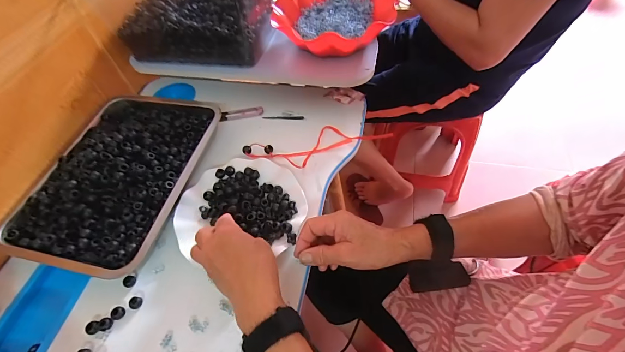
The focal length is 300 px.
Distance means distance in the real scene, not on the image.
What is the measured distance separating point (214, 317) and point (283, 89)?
1.357ft

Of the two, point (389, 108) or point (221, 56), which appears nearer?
point (221, 56)

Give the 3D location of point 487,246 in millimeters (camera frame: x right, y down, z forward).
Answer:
(215, 86, 375)

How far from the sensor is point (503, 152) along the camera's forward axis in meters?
2.294

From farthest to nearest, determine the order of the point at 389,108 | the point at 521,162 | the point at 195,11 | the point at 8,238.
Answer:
the point at 521,162 → the point at 389,108 → the point at 195,11 → the point at 8,238

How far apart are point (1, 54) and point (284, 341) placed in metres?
0.532

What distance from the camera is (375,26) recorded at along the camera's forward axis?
0.496 m

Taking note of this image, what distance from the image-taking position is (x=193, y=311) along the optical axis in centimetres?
39.1

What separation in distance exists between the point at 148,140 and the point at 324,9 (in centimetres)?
40.1

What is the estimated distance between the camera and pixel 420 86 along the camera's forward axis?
0.741 m

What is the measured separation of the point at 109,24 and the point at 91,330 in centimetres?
51.8

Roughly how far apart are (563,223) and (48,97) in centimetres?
73.6

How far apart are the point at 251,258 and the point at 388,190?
782mm

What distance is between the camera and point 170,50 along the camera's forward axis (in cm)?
55.4

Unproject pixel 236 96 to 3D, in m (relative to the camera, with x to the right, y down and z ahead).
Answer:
(-0.154, -0.161, 0.614)

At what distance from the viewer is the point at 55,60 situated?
48.5 centimetres

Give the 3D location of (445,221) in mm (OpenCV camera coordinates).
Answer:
(165, 57, 378)

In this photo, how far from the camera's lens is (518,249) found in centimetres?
37.1

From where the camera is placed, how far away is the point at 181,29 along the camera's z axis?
19.95 inches

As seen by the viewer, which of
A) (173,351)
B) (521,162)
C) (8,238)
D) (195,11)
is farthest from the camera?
(521,162)

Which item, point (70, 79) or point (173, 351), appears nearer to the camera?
point (173, 351)

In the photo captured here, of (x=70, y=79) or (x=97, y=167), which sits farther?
(x=70, y=79)

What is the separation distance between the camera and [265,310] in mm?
282
